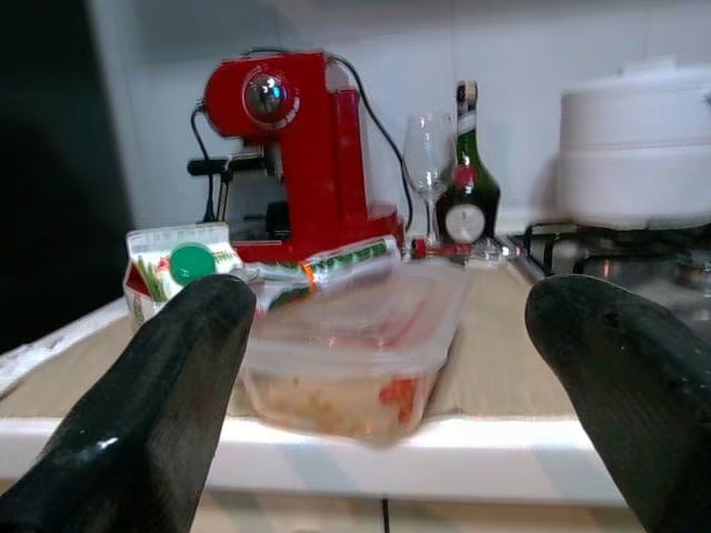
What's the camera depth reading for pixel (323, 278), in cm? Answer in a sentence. The camera's distance to pixel (323, 278) comes out to 29.1 cm.
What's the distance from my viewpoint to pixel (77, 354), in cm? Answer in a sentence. The camera is separated from pixel (77, 354) by 36.0 cm.
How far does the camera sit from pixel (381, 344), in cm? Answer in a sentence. In camera coordinates, pixel (381, 344) has a depth of 26.0 cm.
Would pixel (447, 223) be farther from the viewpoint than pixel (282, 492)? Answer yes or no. Yes
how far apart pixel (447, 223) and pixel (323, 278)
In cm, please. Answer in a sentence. The estimated distance from pixel (323, 278) to pixel (447, 223) is 39.1 cm.
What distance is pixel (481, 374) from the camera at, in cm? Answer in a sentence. The camera is separated from pixel (481, 374) by 30.0 cm.
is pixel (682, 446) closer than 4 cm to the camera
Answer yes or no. No
